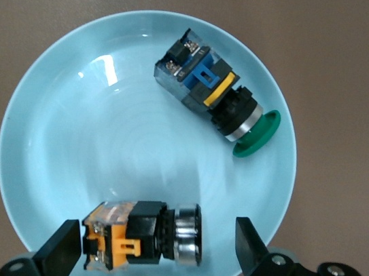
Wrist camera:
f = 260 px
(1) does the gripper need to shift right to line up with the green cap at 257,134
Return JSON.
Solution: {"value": true}
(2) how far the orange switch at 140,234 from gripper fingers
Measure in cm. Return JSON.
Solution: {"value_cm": 2.0}
